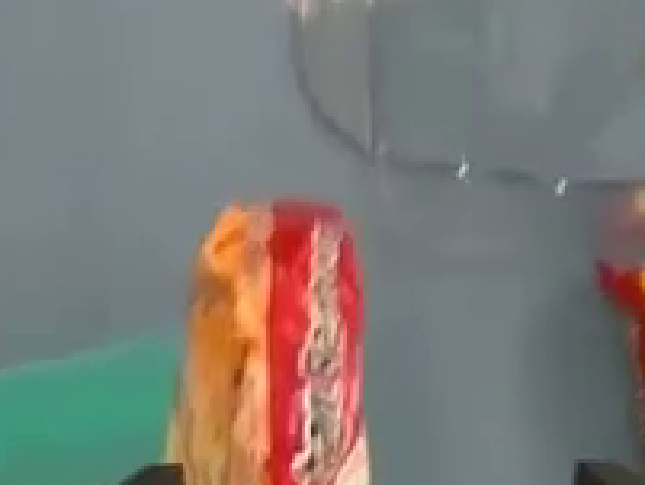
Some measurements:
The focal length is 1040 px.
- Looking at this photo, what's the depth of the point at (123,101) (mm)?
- Around 354mm.
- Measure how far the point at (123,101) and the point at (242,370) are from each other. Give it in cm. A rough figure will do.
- Around 18cm.
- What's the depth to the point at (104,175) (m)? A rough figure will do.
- Around 0.35m.
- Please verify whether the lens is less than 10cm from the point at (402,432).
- No.
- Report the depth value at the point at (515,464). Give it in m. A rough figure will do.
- Around 0.30m.
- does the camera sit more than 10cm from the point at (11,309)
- Yes.
